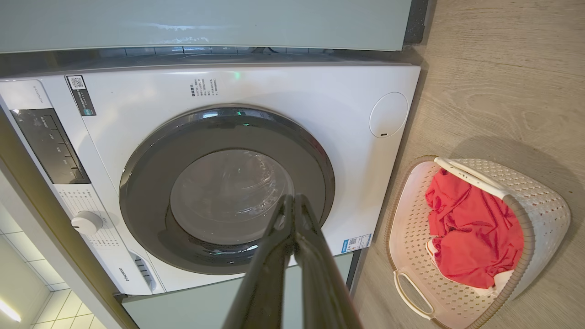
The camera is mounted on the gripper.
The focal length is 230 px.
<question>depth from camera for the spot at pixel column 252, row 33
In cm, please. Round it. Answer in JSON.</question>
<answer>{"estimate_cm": 41}</answer>
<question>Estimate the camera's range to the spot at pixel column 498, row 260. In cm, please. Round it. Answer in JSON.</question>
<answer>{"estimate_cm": 35}</answer>
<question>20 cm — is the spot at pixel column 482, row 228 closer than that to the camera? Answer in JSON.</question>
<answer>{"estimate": false}</answer>
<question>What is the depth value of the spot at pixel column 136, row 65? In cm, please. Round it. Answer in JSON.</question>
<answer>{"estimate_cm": 40}</answer>
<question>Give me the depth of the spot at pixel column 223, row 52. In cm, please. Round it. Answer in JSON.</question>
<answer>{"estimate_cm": 45}</answer>
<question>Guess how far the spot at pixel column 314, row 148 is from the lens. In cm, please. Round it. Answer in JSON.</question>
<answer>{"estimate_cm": 49}</answer>
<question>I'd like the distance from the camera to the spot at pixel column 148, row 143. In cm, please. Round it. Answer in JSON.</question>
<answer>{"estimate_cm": 41}</answer>
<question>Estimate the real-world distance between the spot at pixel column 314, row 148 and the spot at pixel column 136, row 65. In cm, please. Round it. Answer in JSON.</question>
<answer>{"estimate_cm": 37}</answer>
